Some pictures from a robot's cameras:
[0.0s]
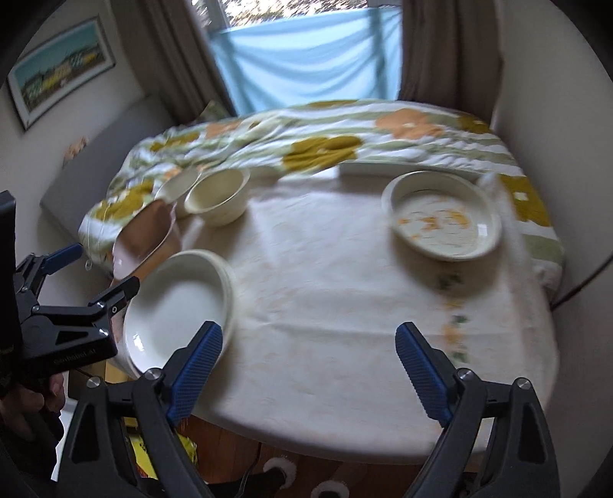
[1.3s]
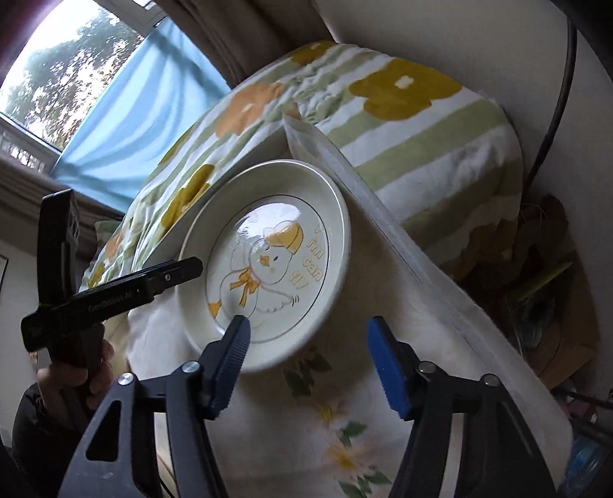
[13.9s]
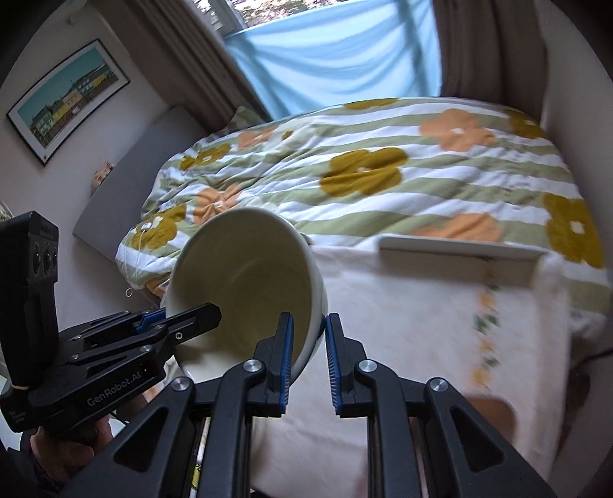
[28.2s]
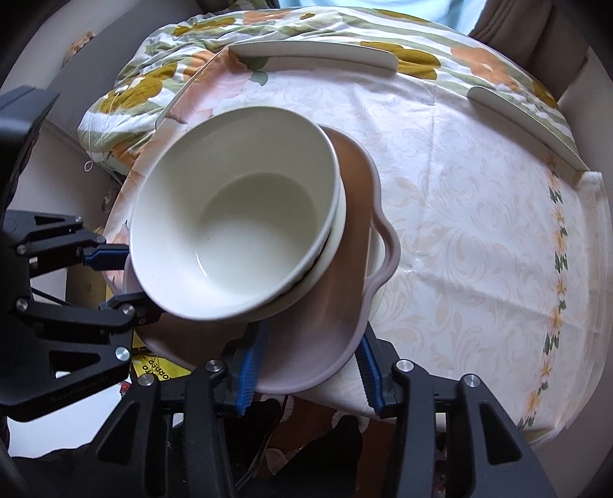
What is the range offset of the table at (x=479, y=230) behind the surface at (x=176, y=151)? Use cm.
6.4 cm
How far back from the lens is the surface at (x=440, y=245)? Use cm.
18.1 cm
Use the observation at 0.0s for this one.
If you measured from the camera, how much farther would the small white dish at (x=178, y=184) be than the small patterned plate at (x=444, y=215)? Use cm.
12.0 cm
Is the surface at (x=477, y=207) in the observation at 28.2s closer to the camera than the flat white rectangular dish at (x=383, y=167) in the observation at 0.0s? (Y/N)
Y
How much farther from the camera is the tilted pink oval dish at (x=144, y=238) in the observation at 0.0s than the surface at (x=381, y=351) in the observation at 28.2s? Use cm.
28.4 cm
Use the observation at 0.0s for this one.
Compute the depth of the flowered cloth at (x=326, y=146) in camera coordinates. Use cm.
77.7 cm
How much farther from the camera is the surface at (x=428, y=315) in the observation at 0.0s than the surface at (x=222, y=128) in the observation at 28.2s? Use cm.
11.5 cm
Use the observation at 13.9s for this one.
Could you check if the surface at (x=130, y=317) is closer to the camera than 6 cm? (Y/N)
N
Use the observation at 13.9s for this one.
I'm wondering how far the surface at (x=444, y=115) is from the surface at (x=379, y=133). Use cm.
28.9 cm
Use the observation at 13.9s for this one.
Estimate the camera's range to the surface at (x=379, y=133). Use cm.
75.0 cm
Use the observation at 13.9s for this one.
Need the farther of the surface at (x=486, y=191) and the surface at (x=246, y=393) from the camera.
The surface at (x=486, y=191)
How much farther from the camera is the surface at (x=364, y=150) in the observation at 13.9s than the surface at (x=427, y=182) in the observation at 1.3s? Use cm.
37.1 cm
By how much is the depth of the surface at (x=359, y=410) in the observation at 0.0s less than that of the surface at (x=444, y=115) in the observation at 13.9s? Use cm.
47.2 cm
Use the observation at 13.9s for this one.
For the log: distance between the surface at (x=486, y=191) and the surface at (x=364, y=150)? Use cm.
42.0 cm
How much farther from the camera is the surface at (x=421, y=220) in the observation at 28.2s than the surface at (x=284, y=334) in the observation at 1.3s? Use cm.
2.8 cm
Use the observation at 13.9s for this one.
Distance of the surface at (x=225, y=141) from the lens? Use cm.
113.5 cm
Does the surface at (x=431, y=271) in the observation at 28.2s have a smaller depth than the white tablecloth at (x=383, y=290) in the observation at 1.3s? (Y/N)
N
